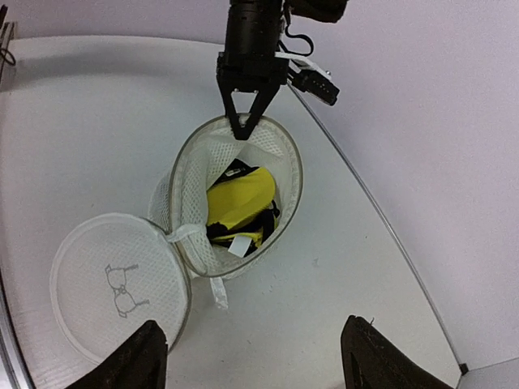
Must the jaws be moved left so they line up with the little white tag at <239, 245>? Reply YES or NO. YES
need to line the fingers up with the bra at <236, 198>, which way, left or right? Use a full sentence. For alignment with the bra at <236, 198>, the direction of travel is left.
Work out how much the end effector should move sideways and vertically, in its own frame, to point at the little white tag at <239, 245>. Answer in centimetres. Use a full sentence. In the end effector's frame, pointing the fingers straight at the little white tag at <239, 245> calls for a shift of 1.4 centimetres left and 7.5 centimetres down.
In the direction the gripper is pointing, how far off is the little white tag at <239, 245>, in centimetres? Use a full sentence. Along the tool axis, the little white tag at <239, 245> sits beyond the tool tip by 15.8 centimetres.
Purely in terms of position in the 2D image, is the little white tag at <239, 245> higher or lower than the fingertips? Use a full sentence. In the 2D image, the little white tag at <239, 245> appears higher than the fingertips.
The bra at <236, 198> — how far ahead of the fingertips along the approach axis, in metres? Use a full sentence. To be level with the bra at <236, 198>, the gripper must still advance 0.228 metres.
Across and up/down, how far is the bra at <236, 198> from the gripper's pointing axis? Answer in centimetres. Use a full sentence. The sideways and vertical offset from the gripper's axis to the bra at <236, 198> is 2.1 centimetres left and 5.9 centimetres down.
